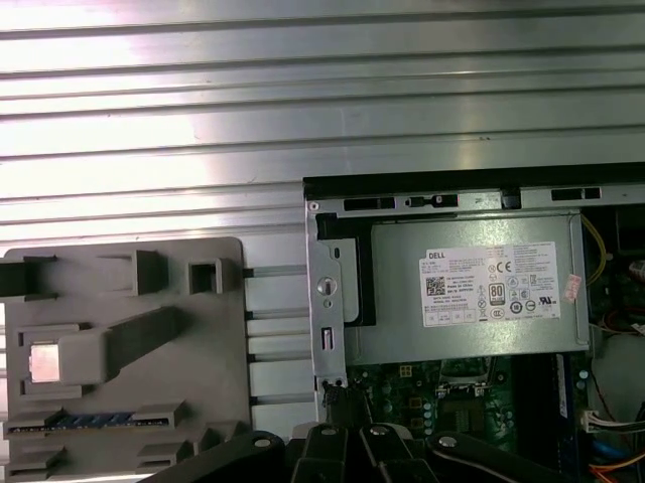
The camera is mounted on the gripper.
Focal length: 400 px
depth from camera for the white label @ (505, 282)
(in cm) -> 22.0 cm.
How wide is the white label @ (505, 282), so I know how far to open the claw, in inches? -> 1.6 in.
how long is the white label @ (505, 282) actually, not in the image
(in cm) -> 7.6 cm.
